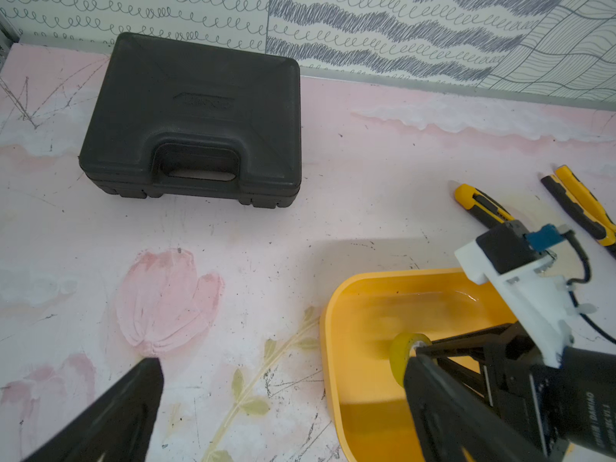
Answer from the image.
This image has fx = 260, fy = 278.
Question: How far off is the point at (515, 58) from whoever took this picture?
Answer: about 479 millimetres

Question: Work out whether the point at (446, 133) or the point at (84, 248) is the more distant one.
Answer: the point at (446, 133)

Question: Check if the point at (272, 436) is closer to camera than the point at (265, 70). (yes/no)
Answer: yes

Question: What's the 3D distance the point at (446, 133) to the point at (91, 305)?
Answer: about 546 millimetres

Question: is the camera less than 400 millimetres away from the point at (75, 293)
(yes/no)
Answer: yes

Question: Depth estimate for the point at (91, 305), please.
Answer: about 254 millimetres

